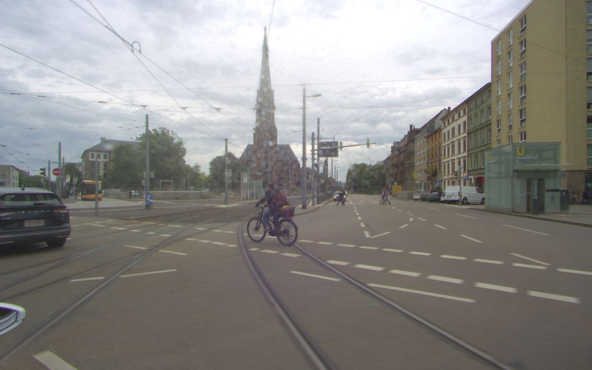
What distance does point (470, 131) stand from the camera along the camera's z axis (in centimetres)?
5362

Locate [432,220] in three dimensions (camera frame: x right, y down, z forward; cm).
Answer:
(654, 165, 1462)

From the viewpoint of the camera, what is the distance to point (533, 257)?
6.72 meters

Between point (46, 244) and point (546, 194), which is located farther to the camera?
point (546, 194)

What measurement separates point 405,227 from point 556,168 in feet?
43.1

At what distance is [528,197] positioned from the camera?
19014 millimetres

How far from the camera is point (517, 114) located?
38.8 metres

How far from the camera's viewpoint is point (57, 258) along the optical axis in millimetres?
6863

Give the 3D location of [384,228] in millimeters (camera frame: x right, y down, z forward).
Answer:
(3525, 1640, 12095)

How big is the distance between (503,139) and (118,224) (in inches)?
1847

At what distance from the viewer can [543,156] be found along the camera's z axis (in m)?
18.9

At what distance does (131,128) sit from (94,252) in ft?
73.3

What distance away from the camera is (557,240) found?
9.15 metres

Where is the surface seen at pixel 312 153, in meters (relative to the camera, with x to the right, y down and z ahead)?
(1.66, -2.99, 30.50)

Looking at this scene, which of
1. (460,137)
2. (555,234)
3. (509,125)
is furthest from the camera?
(460,137)

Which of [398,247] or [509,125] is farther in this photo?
[509,125]

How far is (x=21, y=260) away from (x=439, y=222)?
46.8 ft

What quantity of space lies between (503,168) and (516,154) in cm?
140

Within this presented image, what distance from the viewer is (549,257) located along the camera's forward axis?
263 inches

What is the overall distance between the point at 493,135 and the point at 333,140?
29.4 m

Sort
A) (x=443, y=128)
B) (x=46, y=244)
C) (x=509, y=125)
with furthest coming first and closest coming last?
(x=443, y=128) → (x=509, y=125) → (x=46, y=244)

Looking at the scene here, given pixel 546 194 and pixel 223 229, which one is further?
pixel 546 194

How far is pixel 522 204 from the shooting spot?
62.5 ft
